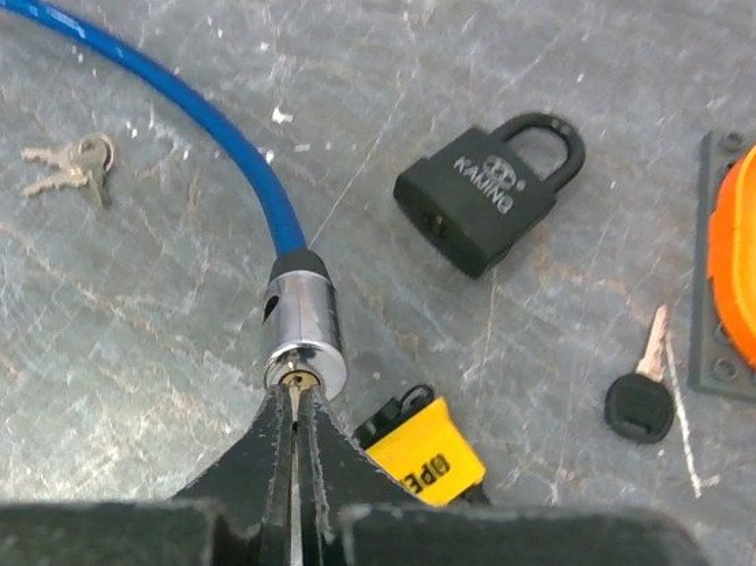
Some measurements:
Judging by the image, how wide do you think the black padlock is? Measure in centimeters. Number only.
5.1
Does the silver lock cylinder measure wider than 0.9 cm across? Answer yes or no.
Yes.
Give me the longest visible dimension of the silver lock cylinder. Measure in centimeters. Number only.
3.4
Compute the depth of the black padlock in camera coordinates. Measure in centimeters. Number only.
25.2
